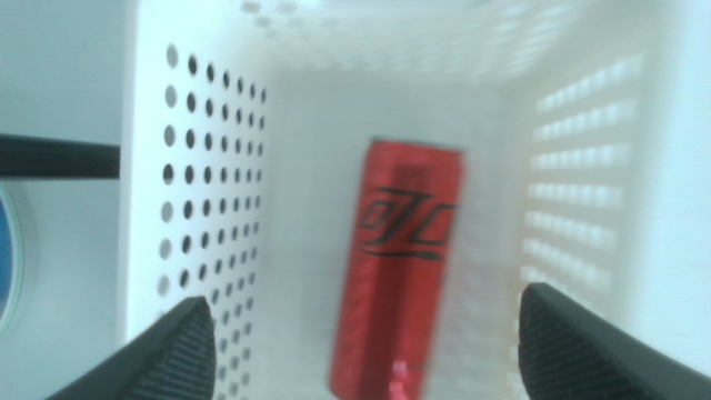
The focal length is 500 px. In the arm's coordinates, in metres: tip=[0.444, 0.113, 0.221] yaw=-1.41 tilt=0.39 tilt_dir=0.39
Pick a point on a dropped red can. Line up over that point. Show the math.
Dropped red can: pixel (402, 282)
Going straight down, the gripper lands at: (388, 274)
Offset right in the picture ~ 0.007 m
Offset up in the picture ~ -0.003 m
Picture right, in the arm's axes = (cos(yaw), sin(yaw)) = (cos(-1.41), sin(-1.41)) = (0.160, -0.987)
Picture up, in the arm's axes = (-sin(yaw), cos(yaw)) = (0.987, 0.160)
Move = offset right * picture right + offset up * picture up = 0.007 * (0.160, -0.987) + (-0.003) * (0.987, 0.160) = (-0.002, -0.007) m
New position = tip + move = (0.444, 0.113) + (-0.002, -0.007) = (0.442, 0.106) m
Distance to move = sqrt((-0.002)**2 + (-0.007)**2) = 0.007 m
Lined up already (within 0.02 m)? 0.007 < 0.02, so yes
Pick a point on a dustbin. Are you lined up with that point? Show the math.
Dustbin: pixel (190, 223)
Going straight down, the gripper lands at: (388, 274)
Offset right in the picture ~ -0.079 m
Offset up in the picture ~ 0.026 m
Picture right, in the arm's axes = (cos(yaw), sin(yaw)) = (cos(-1.41), sin(-1.41)) = (0.160, -0.987)
Picture up, in the arm's axes = (-sin(yaw), cos(yaw)) = (0.987, 0.160)
Move = offset right * picture right + offset up * picture up = -0.079 * (0.160, -0.987) + 0.026 * (0.987, 0.160) = (0.013, 0.082) m
New position = tip + move = (0.444, 0.113) + (0.013, 0.082) = (0.457, 0.195) m
Distance to move = sqrt(0.013**2 + 0.082**2) = 0.083 m
Lined up (within 0.02 m)? 0.083 >= 0.02, so no
